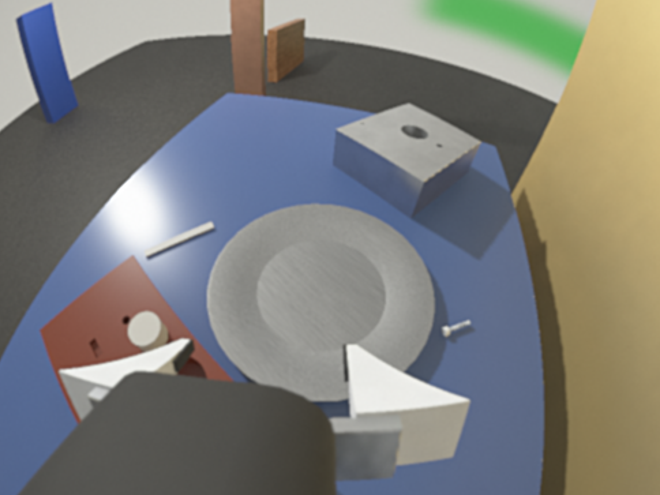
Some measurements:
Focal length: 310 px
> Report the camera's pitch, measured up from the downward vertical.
39°
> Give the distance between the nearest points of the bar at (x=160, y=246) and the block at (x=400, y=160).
21.5 centimetres
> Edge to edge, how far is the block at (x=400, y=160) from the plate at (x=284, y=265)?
4.9 centimetres
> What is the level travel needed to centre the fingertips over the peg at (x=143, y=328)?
11.1 centimetres
